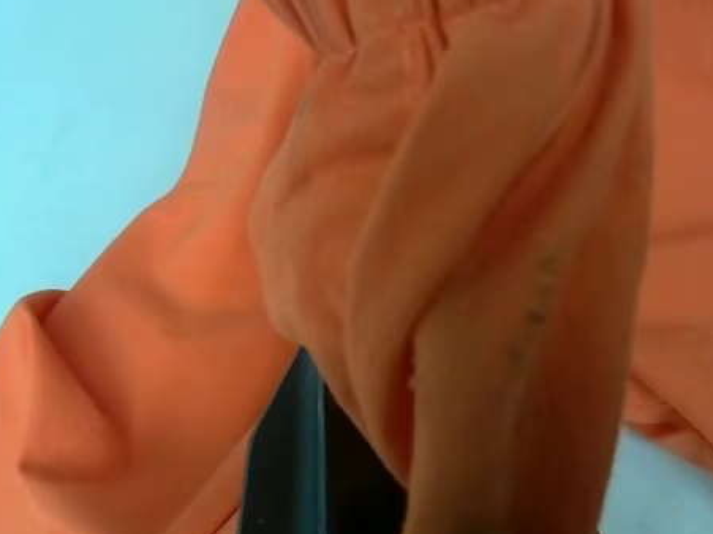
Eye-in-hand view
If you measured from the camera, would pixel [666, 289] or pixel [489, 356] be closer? pixel [489, 356]
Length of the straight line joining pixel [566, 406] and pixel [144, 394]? about 3.2 inches
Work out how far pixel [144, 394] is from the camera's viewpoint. about 4.8 inches
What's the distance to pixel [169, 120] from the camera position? about 7.4 inches
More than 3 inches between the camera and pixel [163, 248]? yes
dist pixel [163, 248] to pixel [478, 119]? about 3.1 inches
